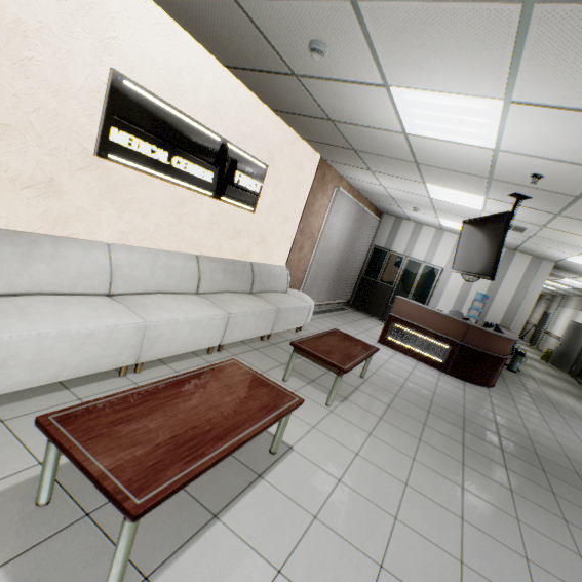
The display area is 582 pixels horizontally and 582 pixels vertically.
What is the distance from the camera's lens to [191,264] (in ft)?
14.1

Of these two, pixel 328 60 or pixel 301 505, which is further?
pixel 328 60

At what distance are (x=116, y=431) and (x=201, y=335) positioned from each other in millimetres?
2107

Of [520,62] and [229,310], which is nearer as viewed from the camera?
[520,62]

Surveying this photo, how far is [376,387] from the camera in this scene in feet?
16.2

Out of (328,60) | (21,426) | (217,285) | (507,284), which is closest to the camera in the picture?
(21,426)

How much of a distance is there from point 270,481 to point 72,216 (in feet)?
9.56

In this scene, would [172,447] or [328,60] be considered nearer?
[172,447]

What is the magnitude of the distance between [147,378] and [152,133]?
7.91 ft

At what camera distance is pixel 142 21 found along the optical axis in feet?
10.0

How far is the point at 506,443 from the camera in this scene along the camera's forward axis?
444 centimetres

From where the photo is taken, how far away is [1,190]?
8.72ft

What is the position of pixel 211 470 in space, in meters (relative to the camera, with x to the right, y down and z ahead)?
(-0.58, 1.32, 2.38)

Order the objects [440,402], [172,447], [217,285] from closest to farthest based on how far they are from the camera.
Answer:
1. [172,447]
2. [217,285]
3. [440,402]

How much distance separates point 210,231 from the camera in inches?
184

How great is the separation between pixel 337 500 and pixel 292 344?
6.16 ft

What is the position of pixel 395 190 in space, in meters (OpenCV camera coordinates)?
(2.21, -2.10, 6.93)

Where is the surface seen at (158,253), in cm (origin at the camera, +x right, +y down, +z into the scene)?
(-153, -43, 388)

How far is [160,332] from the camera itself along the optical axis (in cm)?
329

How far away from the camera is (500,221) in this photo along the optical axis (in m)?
4.13

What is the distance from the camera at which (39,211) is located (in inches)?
115

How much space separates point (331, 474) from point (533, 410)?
19.6 feet

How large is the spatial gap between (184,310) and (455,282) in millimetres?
8773
